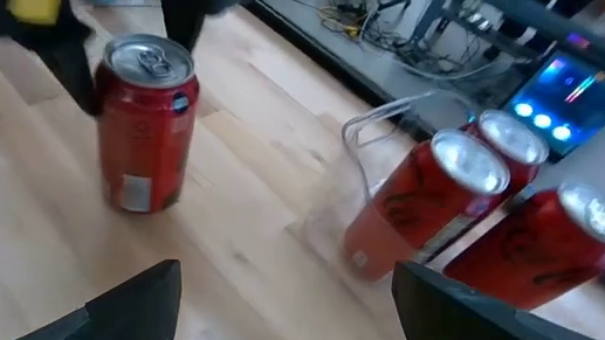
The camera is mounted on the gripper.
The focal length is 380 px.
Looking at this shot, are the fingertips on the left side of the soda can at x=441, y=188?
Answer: yes
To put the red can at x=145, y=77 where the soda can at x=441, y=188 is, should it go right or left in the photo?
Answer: right
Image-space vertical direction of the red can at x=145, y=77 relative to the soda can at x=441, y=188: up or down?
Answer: up
